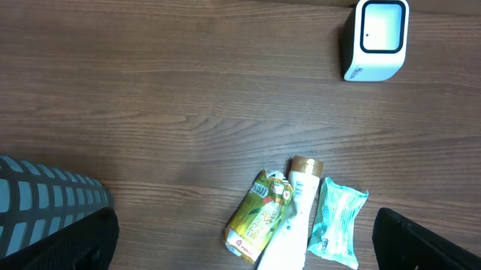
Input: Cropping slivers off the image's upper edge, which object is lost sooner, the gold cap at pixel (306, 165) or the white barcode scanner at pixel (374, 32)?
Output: the white barcode scanner
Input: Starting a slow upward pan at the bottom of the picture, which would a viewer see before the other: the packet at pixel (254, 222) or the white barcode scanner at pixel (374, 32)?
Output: the packet
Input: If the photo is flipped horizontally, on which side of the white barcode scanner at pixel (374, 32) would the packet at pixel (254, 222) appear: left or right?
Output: right
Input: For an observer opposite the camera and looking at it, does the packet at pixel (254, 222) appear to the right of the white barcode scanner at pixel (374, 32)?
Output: yes
